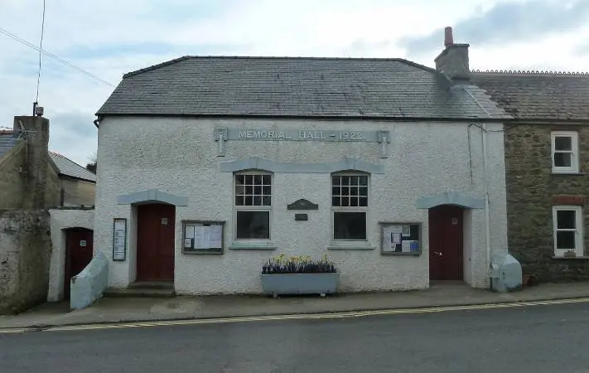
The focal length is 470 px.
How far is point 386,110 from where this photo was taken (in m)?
13.7

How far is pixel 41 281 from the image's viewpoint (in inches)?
523

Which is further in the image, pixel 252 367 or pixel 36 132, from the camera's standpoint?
pixel 36 132

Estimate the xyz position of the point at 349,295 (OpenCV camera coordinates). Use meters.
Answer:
(1.45, 2.89, 12.54)

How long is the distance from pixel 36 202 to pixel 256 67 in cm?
883

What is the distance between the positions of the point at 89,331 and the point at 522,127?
489 inches

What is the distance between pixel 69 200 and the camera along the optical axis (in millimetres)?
19078

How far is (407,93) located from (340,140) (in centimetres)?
301

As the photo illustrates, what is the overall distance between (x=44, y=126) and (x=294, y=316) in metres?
11.6

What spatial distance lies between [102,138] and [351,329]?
8.70 meters

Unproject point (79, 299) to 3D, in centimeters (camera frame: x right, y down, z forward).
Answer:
(-525, 276, 1152)

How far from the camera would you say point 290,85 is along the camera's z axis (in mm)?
14852

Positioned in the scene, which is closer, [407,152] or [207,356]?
[207,356]

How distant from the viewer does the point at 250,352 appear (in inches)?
281

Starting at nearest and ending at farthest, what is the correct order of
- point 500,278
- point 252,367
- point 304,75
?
point 252,367 < point 500,278 < point 304,75

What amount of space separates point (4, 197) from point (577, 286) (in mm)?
17232

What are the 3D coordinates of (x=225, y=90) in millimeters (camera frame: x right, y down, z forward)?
(-2099, -2921, 14414)

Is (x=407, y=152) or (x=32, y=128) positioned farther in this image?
(x=32, y=128)

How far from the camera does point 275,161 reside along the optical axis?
517 inches

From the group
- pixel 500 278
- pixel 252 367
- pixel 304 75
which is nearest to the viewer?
pixel 252 367

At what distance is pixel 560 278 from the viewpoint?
1354cm

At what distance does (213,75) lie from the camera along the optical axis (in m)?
15.3

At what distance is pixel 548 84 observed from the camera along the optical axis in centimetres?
1574
